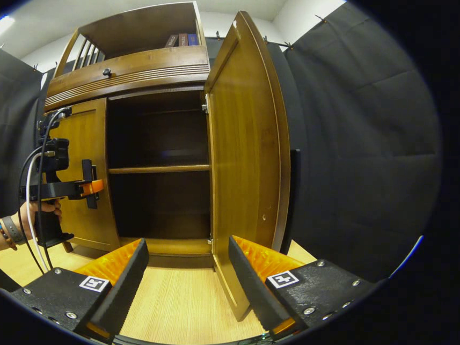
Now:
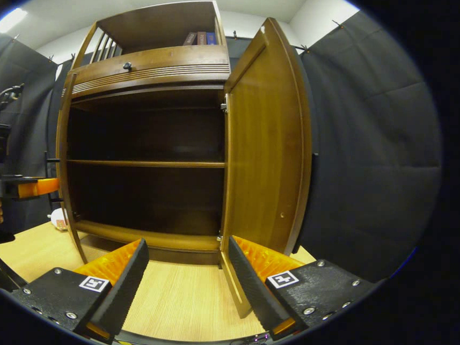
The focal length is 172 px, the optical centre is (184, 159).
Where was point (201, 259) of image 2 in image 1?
[195, 263]
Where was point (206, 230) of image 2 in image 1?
[198, 233]
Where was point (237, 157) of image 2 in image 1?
[220, 158]
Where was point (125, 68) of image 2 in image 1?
[105, 74]
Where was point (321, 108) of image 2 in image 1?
[308, 104]
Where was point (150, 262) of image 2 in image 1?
[147, 266]
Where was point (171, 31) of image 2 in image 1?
[152, 34]
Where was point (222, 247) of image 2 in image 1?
[214, 250]
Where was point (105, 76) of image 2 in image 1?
[87, 83]
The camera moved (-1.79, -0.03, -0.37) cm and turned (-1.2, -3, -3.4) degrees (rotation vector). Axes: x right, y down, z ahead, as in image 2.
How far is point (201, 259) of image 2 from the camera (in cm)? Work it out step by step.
Match in image 1: (195, 263)
Lens distortion: too large to triangulate
Depth ≈ 50.7 cm
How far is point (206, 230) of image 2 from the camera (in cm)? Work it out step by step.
Match in image 1: (198, 233)
Lens distortion: too large to triangulate
Depth ≈ 57.7 cm
